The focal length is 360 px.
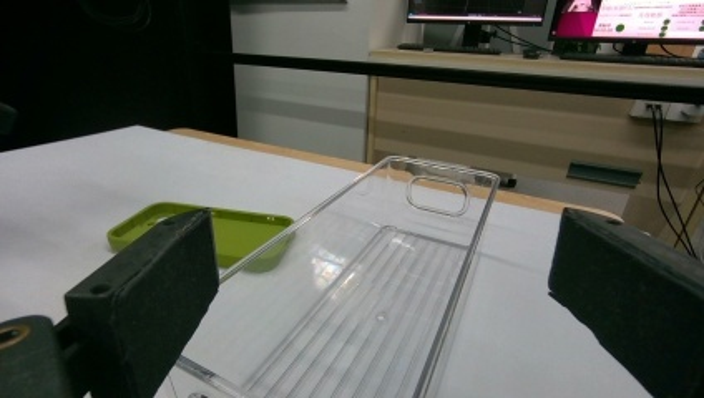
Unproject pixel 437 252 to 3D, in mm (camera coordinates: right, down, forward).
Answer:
(75, 48, 316)

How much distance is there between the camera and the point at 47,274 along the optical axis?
271 millimetres

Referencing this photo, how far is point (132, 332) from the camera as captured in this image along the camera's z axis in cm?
6.0

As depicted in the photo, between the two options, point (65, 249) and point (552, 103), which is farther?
point (552, 103)

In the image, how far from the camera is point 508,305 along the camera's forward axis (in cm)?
25.6

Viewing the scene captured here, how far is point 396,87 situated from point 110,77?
3.628 ft

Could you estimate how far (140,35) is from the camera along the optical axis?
141.0 centimetres

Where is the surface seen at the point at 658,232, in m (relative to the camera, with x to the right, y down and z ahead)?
(1.071, 0.121, 1.248)

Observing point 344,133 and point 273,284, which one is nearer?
point 273,284

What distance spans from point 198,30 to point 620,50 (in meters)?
1.734

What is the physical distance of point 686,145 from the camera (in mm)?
1118

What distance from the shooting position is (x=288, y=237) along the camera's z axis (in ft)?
0.662

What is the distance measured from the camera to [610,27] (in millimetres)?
1385

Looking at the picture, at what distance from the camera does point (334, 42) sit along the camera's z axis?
1501 millimetres

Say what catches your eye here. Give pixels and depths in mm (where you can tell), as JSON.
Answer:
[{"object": "green case", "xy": [220, 231]}, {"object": "wooden desk", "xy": [532, 106], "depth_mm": 1283}, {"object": "tray", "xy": [391, 291], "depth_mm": 266}]

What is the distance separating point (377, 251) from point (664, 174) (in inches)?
52.23

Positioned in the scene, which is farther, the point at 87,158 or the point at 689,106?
the point at 689,106

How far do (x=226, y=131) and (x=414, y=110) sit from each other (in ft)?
2.730
